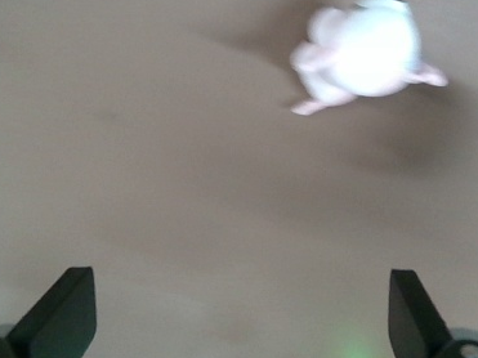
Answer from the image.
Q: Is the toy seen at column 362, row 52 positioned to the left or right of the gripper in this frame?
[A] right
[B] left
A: A
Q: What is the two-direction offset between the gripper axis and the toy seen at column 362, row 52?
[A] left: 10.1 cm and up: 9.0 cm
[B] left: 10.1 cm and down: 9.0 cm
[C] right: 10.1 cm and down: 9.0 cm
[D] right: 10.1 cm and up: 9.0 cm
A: D
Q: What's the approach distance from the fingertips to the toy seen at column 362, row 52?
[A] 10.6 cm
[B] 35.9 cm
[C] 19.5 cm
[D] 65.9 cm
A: B
